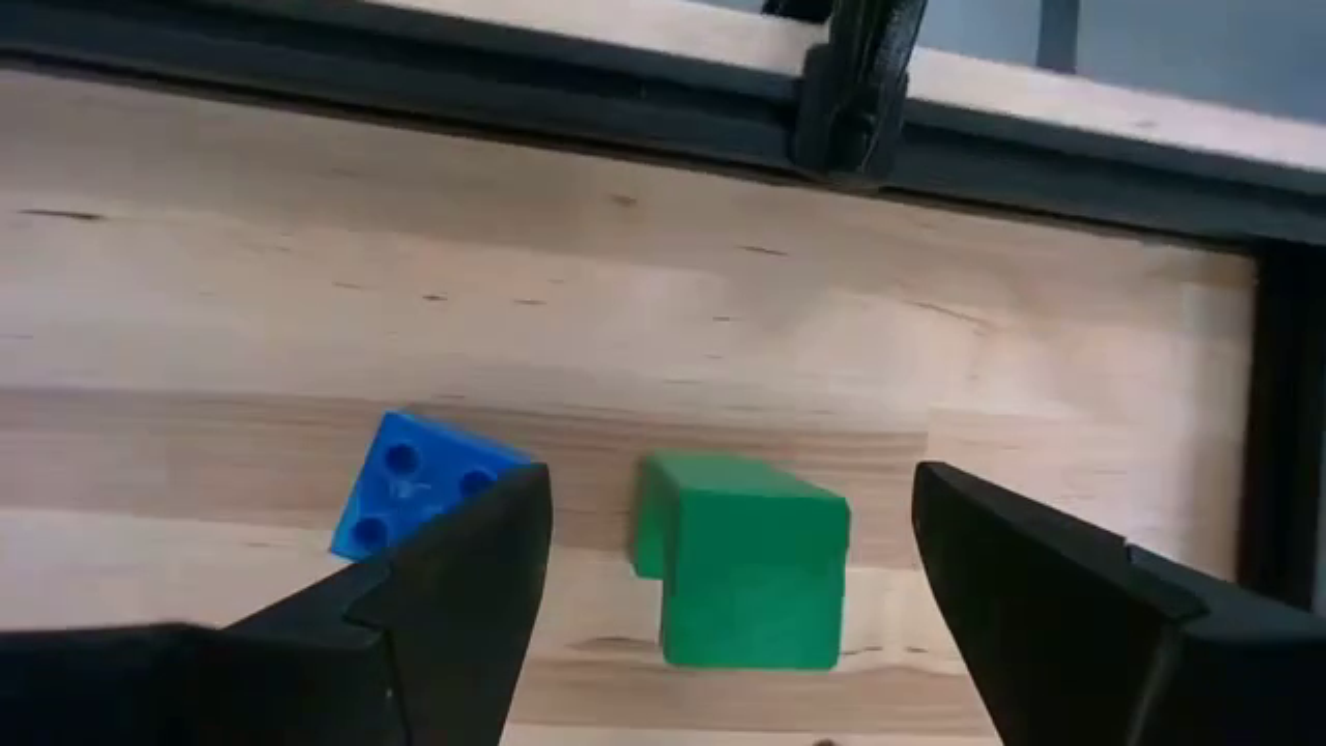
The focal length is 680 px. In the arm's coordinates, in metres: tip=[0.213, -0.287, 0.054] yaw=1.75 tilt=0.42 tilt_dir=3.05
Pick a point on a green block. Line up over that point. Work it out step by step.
Green block: pixel (740, 558)
Going straight down, the gripper lands at: (736, 486)
Offset right in the picture ≈ 0.001 m
Offset up in the picture ≈ -0.012 m
Picture right, in the arm's axes = (cos(yaw), sin(yaw)) = (cos(1.75), sin(1.75)) = (-0.178, 0.984)
Picture up, in the arm's axes = (-sin(yaw), cos(yaw)) = (-0.984, -0.178)
Move = offset right × picture right + offset up × picture up = 0.001 × (-0.178, 0.984) + (-0.012) × (-0.984, -0.178) = (0.012, 0.003) m
Goal = tip + move = (0.213, -0.287) + (0.012, 0.003) = (0.225, -0.284) m
Length of the move = √(0.012² + 0.003²) = 0.012 m
Lined up already (within 0.02 m)? 0.012 < 0.02, so yes
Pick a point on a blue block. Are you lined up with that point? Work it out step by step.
Blue block: pixel (415, 483)
Going straight down, the gripper lands at: (736, 486)
Offset right in the picture ≈ -0.061 m
Offset up in the picture ≈ -0.003 m
Picture right, in the arm's axes = (cos(yaw), sin(yaw)) = (cos(1.75), sin(1.75)) = (-0.178, 0.984)
Picture up, in the arm's axes = (-sin(yaw), cos(yaw)) = (-0.984, -0.178)
Move = offset right × picture right + offset up × picture up = -0.061 × (-0.178, 0.984) + (-0.003) × (-0.984, -0.178) = (0.014, -0.059) m
Goal = tip + move = (0.213, -0.287) + (0.014, -0.059) = (0.227, -0.346) m
Length of the move = √(0.014² + (-0.059)²) = 0.061 m
Lined up (within 0.02 m)? 0.061 ≥ 0.02, so no
